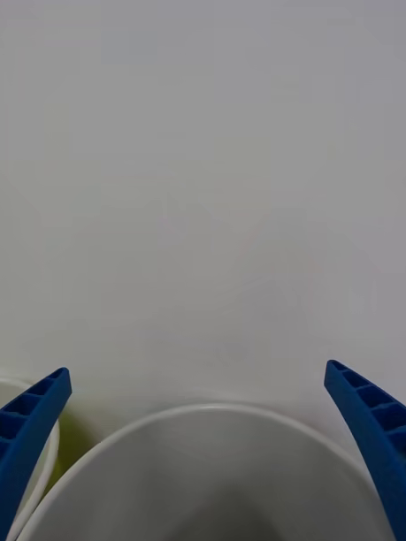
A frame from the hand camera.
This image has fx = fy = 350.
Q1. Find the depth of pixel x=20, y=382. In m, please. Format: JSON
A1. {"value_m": 0.288}

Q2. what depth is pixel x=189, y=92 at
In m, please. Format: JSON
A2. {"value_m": 0.215}

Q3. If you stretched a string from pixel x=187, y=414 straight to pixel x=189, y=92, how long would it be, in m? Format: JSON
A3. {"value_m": 0.216}

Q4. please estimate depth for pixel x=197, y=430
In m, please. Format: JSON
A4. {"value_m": 0.250}

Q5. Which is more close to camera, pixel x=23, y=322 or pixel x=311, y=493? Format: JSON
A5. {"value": "pixel x=311, y=493"}

